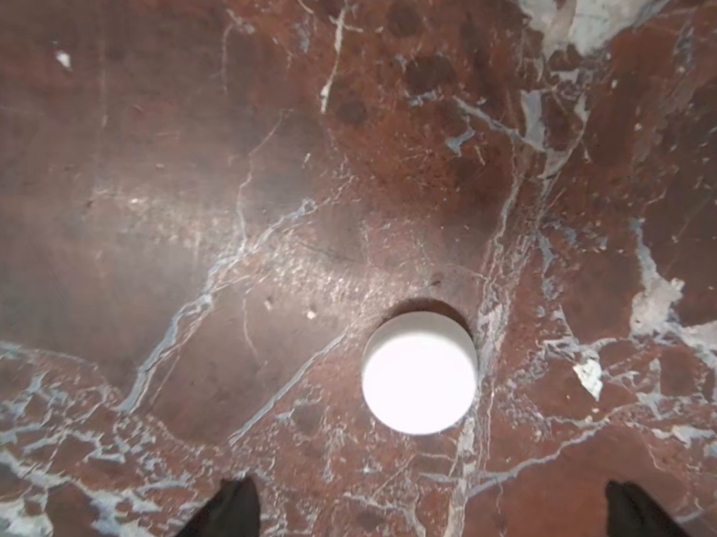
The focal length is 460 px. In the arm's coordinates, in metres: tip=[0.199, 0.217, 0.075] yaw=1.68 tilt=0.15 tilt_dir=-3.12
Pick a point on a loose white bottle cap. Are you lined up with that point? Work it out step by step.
Loose white bottle cap: at (418, 374)
Spot straight below the gripper: (428, 344)
Error right in the picture ≈ -0.003 m
Error up in the picture ≈ -0.010 m
Picture right, in the arm's axes = (cos(yaw), sin(yaw)) = (cos(1.68), sin(1.68)) = (-0.109, 0.994)
Picture up, in the arm's axes = (-sin(yaw), cos(yaw)) = (-0.994, -0.109)
Move = error right * picture right + error up * picture up = -0.003 * (-0.109, 0.994) + (-0.010) * (-0.994, -0.109) = (0.010, -0.002) m
Goal = tip + move = (0.199, 0.217) + (0.010, -0.002) = (0.209, 0.215) m
Distance to move = sqrt(0.010^2 + (-0.002)^2) = 0.010 m
Lined up (within 0.02 m)? 0.010 < 0.02, so yes
